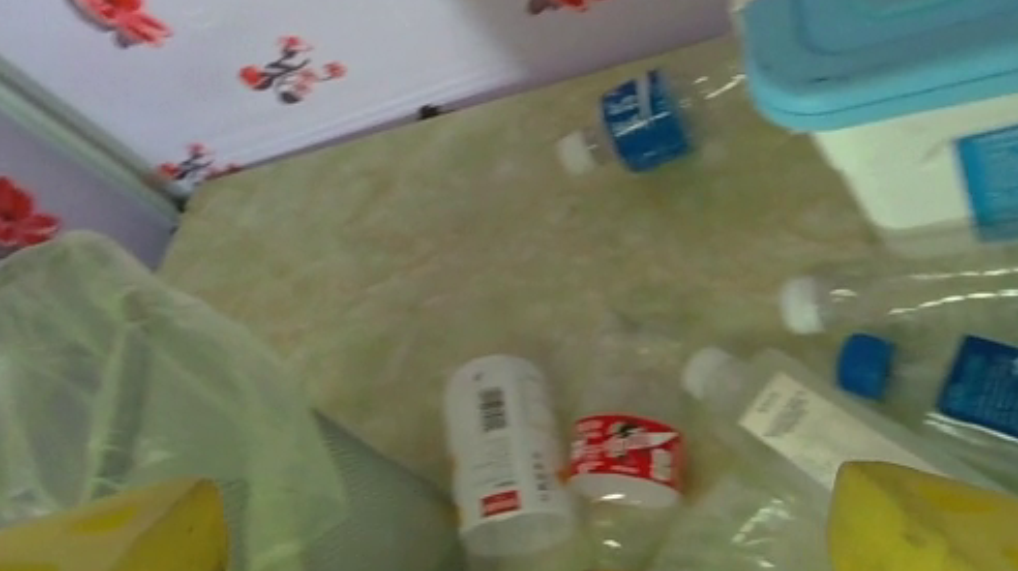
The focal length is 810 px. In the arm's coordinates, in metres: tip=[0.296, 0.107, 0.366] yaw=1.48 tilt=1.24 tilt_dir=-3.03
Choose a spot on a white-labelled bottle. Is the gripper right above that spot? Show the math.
White-labelled bottle: pixel (505, 452)
Where the gripper would land: below the image
Offset right in the image ≈ -0.177 m
Offset up in the image ≈ 0.165 m
Image right, in the arm's axes = (cos(yaw), sin(yaw)) = (cos(1.48), sin(1.48)) = (0.091, 0.996)
Image up, in the arm's axes = (-sin(yaw), cos(yaw)) = (-0.996, 0.091)
Move = offset right × image right + offset up × image up = -0.177 × (0.091, 0.996) + 0.165 × (-0.996, 0.091) = (-0.180, -0.161) m
Target = tip + move = (0.296, 0.107) + (-0.180, -0.161) = (0.116, -0.054) m
Length of the move = √((-0.180)² + (-0.161)²) = 0.241 m
Lined up (within 0.02 m)? 0.241 ≥ 0.02, so no
